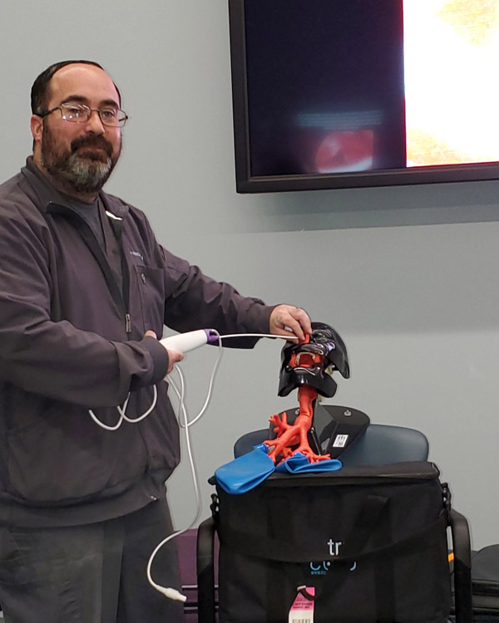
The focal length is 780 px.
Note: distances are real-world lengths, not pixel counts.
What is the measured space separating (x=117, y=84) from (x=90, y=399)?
1.40 metres

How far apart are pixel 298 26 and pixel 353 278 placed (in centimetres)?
77

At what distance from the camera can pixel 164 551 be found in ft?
5.62

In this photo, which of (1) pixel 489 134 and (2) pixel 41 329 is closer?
(2) pixel 41 329

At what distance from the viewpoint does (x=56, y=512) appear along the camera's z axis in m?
1.49

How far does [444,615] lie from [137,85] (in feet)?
5.97

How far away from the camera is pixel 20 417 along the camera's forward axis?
4.87ft

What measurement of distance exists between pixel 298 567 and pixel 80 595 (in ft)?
1.58

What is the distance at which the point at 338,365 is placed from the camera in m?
1.69

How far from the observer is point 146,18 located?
8.02 ft

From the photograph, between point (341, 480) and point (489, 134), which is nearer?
point (341, 480)

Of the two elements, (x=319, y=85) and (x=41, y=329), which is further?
(x=319, y=85)

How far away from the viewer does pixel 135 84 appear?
2.47m

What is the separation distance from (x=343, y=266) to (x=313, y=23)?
2.38 ft

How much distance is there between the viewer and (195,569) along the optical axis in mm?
2107

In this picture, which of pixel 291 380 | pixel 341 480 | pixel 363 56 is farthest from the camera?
pixel 363 56

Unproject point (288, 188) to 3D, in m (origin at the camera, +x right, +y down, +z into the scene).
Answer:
(0.11, -0.36, 2.31)

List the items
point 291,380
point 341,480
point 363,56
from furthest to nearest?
1. point 363,56
2. point 291,380
3. point 341,480

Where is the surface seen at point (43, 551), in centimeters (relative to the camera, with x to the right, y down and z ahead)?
(-39, 46, 150)

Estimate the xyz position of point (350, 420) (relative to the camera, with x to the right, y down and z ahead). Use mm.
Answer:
(247, 268, 1917)

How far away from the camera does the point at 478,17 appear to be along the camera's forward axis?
7.31 ft

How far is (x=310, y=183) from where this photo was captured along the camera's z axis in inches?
90.7

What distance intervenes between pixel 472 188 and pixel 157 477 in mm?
1352
